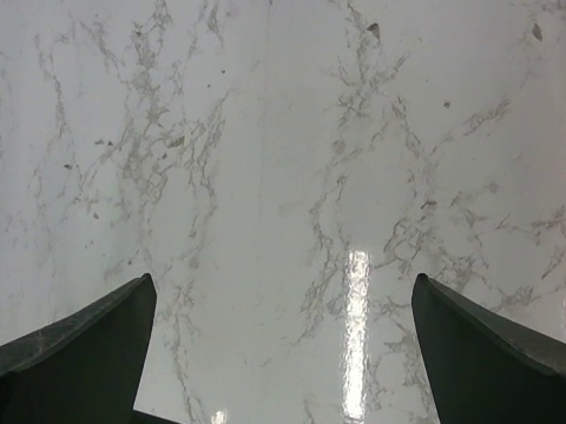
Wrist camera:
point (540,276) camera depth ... 0.327 m
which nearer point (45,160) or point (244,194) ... Point (244,194)
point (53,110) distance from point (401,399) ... 0.563 m
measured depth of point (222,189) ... 0.475 m
